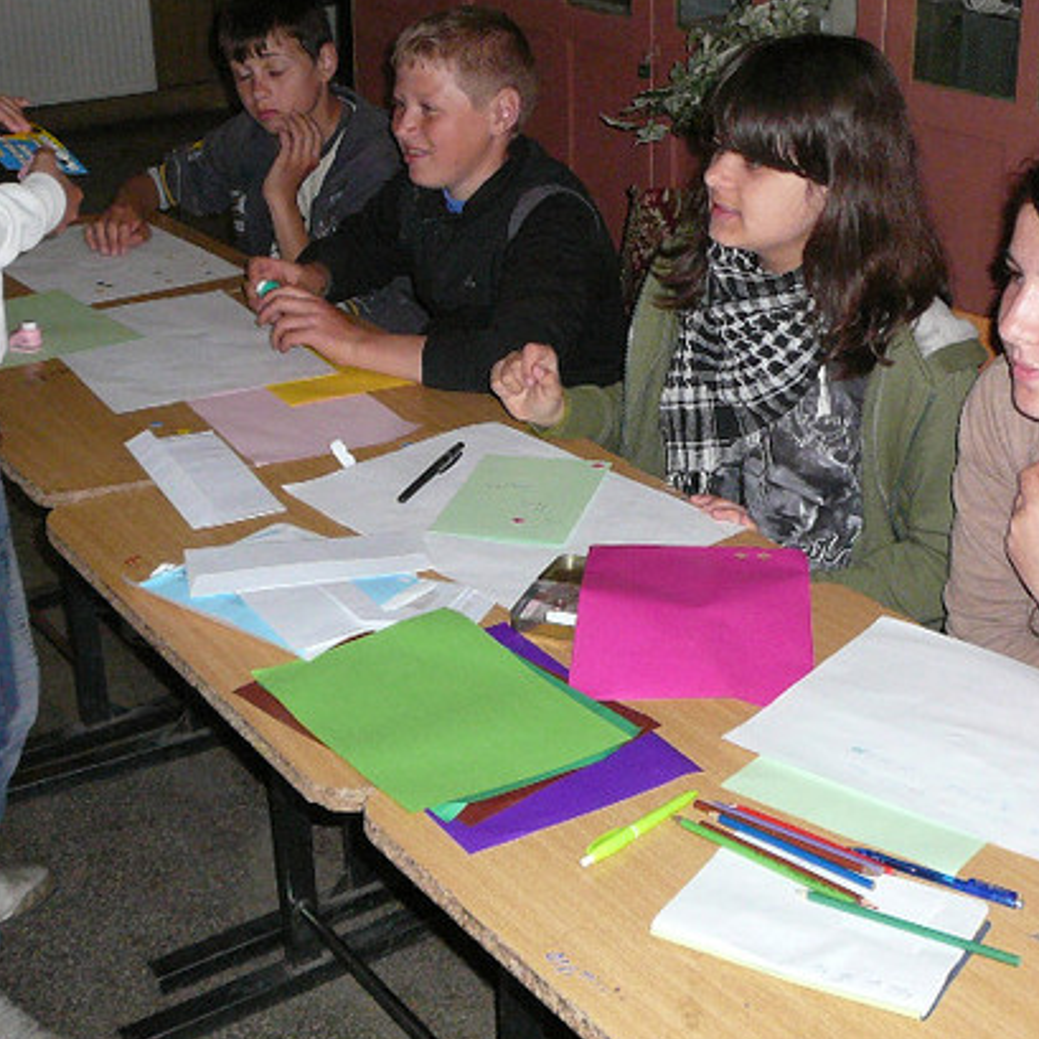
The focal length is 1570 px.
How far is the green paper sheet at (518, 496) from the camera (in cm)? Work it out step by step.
Endpoints: (431, 529), (606, 471)
Physical size ≈ 22.7 cm
Size in the image = √((606 − 431)² + (529 − 471)²) = 184 px
Depth = focal length × physical size / size in the image = 1570 × 22.7 / 184 = 193.7 cm
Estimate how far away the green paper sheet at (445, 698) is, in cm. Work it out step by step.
Endpoints: (254, 674), (635, 734)
Physical size ≈ 35.6 cm
Size in the image = √((635 − 254)² + (734 − 674)²) = 386 px
Depth = focal length × physical size / size in the image = 1570 × 35.6 / 386 = 144.8 cm
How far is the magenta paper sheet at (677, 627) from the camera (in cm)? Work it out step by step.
Endpoints: (574, 624), (813, 631)
Physical size ≈ 24.6 cm
Size in the image = √((813 − 574)² + (631 − 624)²) = 239 px
Depth = focal length × physical size / size in the image = 1570 × 24.6 / 239 = 161.6 cm
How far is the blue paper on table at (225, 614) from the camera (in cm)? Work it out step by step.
Endpoints: (150, 575), (291, 648)
Physical size ≈ 17.0 cm
Size in the image = √((291 − 150)² + (648 − 575)²) = 159 px
Depth = focal length × physical size / size in the image = 1570 × 17.0 / 159 = 167.9 cm
